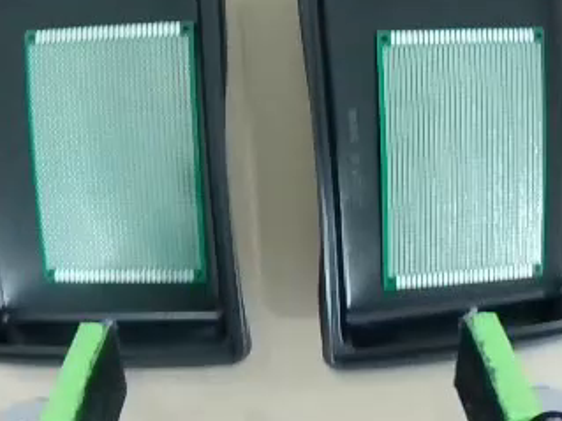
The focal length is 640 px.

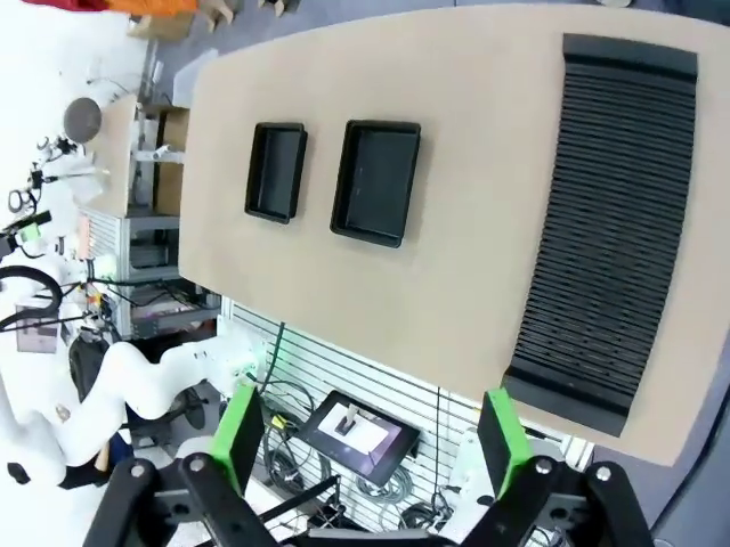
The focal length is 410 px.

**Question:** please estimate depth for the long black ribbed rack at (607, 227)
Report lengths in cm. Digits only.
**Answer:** 43.2

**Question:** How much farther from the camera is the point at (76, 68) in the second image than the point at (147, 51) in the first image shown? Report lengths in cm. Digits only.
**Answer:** 215.6

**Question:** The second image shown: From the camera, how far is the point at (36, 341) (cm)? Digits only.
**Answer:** 231.2

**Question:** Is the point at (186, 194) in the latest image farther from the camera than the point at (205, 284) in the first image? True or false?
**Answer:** true

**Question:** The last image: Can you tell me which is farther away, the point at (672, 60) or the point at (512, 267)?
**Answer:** point at (512, 267)

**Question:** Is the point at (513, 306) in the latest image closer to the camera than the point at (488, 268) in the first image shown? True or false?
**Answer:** false

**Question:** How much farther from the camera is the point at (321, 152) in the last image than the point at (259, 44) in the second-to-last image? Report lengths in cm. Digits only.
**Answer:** 44.0

